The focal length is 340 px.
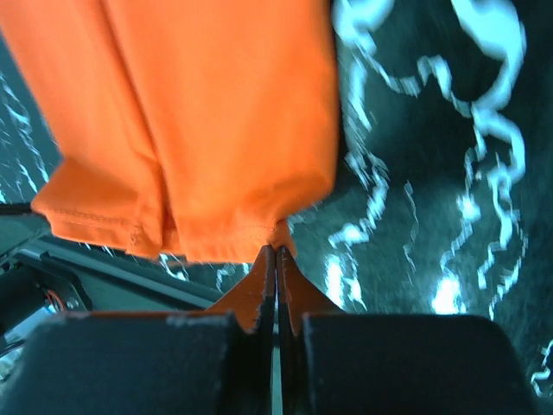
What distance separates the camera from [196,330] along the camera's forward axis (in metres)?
0.03

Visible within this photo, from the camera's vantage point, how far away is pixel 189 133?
7.12 inches

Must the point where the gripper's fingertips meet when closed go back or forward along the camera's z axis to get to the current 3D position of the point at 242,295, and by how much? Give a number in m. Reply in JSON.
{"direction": "back", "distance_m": 0.057}

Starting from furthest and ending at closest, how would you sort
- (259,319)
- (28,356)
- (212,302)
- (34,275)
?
1. (34,275)
2. (212,302)
3. (259,319)
4. (28,356)

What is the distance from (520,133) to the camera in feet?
0.40

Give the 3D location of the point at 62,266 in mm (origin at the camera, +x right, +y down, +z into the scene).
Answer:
(-255, 65, 393)

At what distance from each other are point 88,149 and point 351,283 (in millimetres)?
194

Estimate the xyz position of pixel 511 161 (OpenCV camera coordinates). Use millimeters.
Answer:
(88, -19, 128)

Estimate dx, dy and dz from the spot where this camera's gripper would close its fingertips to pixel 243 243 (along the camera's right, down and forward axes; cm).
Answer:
(-1.8, -0.2, 3.3)

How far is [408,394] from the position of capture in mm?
30

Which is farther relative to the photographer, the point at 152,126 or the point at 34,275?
the point at 34,275

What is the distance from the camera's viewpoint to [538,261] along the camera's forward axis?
141 millimetres

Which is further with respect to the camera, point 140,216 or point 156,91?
point 140,216

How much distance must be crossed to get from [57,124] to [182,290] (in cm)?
16.1

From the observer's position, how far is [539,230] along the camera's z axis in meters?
0.14

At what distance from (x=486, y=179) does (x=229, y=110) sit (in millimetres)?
118

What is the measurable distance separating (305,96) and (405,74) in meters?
0.04

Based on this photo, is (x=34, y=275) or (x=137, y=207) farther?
(x=34, y=275)

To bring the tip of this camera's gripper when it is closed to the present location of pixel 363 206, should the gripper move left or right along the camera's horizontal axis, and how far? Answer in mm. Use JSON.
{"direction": "right", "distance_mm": 43}

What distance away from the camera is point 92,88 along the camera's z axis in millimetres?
201

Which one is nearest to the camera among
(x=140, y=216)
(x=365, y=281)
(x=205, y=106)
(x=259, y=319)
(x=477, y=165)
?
(x=259, y=319)

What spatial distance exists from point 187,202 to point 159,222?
2.8 centimetres

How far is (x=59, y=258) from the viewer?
0.40 meters

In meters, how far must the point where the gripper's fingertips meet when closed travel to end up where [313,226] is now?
0.05

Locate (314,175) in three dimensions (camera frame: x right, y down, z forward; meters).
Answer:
(0.016, -0.017, 0.158)

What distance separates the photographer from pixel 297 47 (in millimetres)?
138

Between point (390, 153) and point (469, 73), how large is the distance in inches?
1.64
